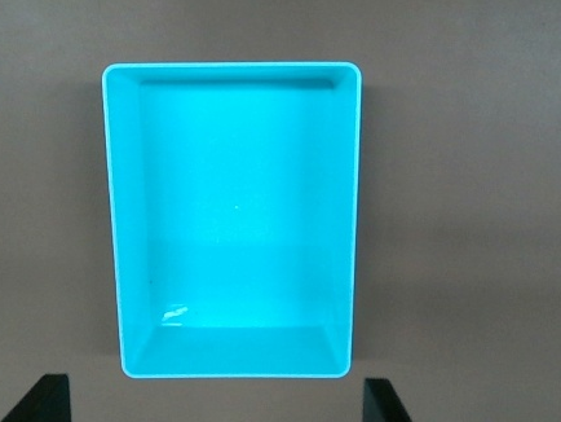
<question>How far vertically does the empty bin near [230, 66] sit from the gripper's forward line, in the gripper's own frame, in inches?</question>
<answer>6.0 in up</answer>
